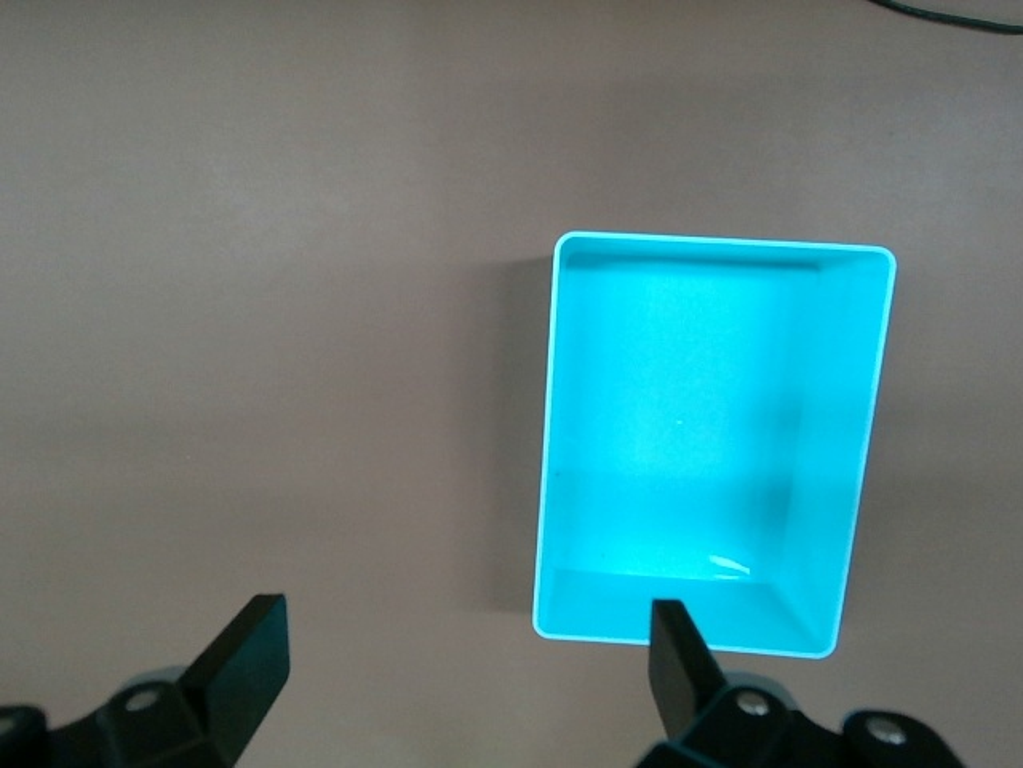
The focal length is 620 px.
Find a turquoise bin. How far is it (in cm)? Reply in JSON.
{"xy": [715, 364], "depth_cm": 54.5}
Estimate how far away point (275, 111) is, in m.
0.531
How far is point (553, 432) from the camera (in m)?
0.564
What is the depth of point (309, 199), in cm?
54.3
